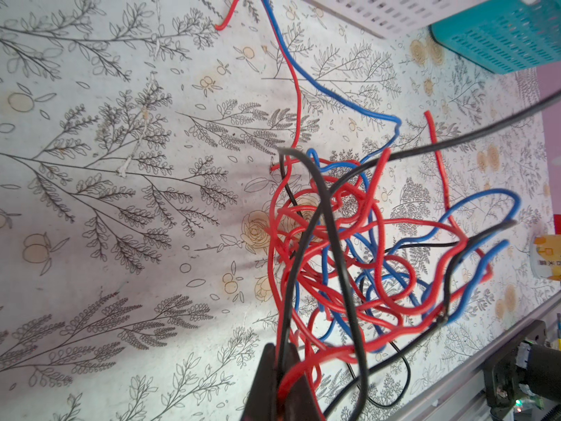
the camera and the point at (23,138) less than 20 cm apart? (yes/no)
yes
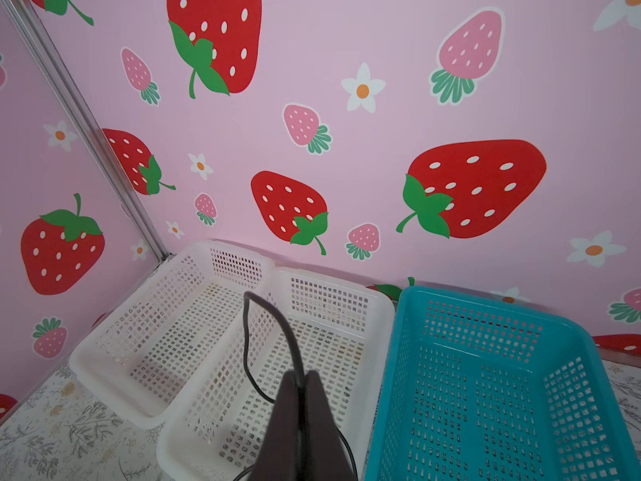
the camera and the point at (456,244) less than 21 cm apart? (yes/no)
no
